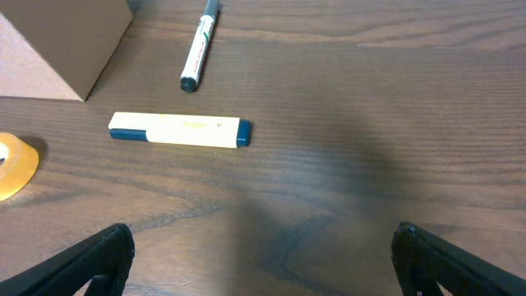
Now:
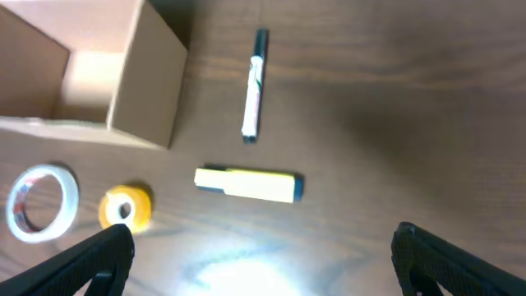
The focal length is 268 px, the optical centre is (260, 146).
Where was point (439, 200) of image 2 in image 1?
[415, 143]
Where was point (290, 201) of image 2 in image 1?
[234, 145]
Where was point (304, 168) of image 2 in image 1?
[253, 115]
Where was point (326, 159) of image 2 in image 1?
[280, 106]
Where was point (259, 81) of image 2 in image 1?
[206, 34]
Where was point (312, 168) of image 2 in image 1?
[263, 116]
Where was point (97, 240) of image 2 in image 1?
on the gripper
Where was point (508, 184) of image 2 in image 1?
[484, 125]
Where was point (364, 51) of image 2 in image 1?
[317, 19]
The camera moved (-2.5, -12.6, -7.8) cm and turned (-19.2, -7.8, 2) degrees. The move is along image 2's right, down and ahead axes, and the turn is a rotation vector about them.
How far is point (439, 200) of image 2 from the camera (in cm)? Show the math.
Match in image 1: (415, 143)
Lens distortion: small
Corrected for the turn = (415, 143) rotated by (19.2, 7.8, -2) degrees = (480, 37)
Shift in y = 37 - 200 = -163 px
Pixels from centre = 37 - 146 = -109 px
Depth = (focal length * move down - pixels from centre * move ahead) / shift = (268 * (-12.6) - (-109) * (-7.8)) / (-163) = (-3376.8 - 850.2) / (-163) = -4227 / (-163) = 25.9 cm
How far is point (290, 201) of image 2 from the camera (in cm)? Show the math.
Match in image 1: (234, 145)
Lens distortion: small
Corrected for the turn = (234, 145) rotated by (19.2, 7.8, -2) degrees = (269, 52)
Shift in y = 52 - 201 = -149 px
Pixels from centre = 52 - 146 = -94 px
Depth = (focal length * move down - pixels from centre * move ahead) / shift = (268 * (-12.6) - (-94) * (-7.8)) / (-149) = (-3376.8 - 733.2) / (-149) = -4110 / (-149) = 27.6 cm
